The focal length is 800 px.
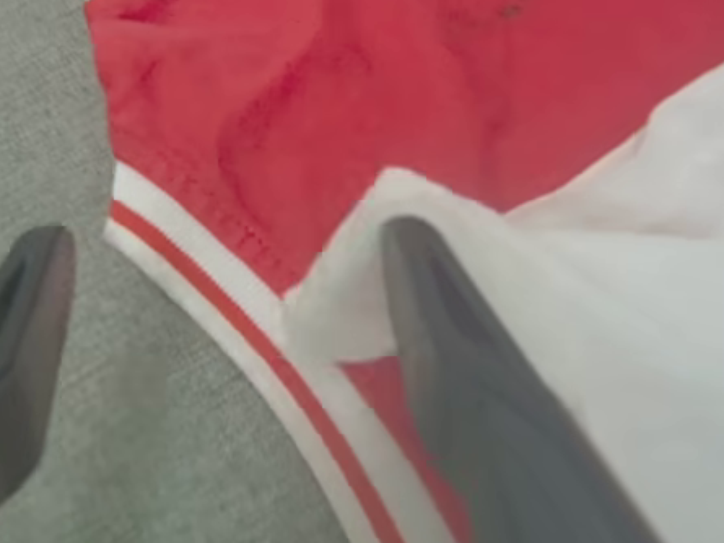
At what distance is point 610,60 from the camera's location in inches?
7.07

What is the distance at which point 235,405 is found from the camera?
0.153m

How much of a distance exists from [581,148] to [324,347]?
0.069m

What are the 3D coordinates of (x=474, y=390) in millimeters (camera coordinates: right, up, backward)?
(11, -12, -84)

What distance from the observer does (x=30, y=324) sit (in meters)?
0.084

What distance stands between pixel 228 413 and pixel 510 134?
83mm

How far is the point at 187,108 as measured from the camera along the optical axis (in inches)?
6.53

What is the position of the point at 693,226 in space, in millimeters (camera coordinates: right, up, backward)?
(63, 9, -159)

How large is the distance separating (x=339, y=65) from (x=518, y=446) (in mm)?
115

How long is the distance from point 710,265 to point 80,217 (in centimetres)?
12.8

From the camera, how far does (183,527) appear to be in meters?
0.145

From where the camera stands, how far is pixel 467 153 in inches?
6.61

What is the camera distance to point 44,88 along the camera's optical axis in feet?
0.624

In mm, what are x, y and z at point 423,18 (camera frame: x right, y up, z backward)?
(14, 58, -181)

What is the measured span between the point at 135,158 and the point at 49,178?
0.029 m

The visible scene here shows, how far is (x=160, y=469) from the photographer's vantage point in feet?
0.490

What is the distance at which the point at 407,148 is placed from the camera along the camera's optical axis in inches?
6.62
